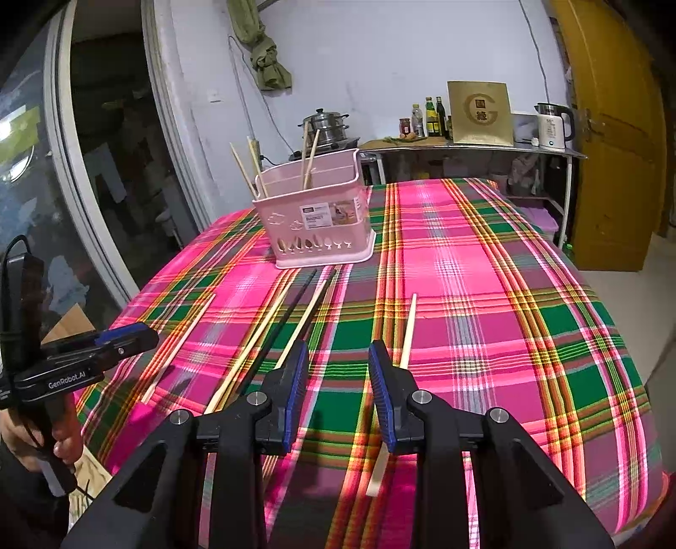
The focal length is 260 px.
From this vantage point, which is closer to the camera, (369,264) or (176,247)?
(369,264)

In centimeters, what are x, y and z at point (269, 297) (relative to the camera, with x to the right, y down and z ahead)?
(-8.6, 1.9, 32.6)

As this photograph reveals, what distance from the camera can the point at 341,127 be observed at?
4.177 feet

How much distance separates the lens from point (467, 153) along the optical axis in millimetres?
1243

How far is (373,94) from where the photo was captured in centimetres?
129.9

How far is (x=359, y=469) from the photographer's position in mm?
139

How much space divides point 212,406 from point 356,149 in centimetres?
36.3

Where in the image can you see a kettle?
(551, 127)

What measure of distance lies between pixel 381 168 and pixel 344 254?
0.996m

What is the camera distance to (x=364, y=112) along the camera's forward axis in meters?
1.386

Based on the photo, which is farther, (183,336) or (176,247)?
(176,247)

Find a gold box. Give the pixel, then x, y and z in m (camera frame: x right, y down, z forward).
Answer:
(480, 112), at (0.636, -0.756, 0.833)

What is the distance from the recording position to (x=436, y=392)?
0.172 meters

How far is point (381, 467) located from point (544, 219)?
1510 mm

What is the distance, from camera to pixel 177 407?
205mm

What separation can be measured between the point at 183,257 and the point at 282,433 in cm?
61.1

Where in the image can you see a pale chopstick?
[408, 335]

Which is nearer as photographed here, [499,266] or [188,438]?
[188,438]

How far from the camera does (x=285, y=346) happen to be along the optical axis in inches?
9.85

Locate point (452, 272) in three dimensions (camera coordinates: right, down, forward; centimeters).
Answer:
(13.5, -1.3, 28.1)
